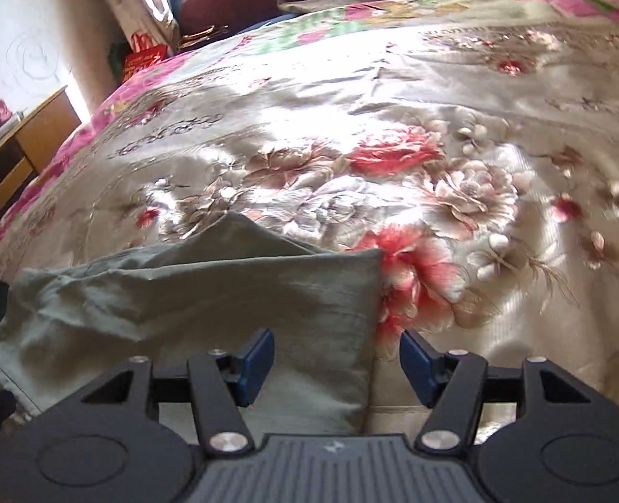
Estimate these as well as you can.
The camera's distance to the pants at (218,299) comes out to 0.23 m.
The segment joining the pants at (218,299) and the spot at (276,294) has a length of 0.04 m.
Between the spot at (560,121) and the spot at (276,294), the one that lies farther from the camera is the spot at (560,121).
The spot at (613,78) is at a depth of 0.33 m.
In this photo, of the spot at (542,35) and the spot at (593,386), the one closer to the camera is the spot at (593,386).
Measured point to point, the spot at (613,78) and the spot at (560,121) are 0.20 m apart.
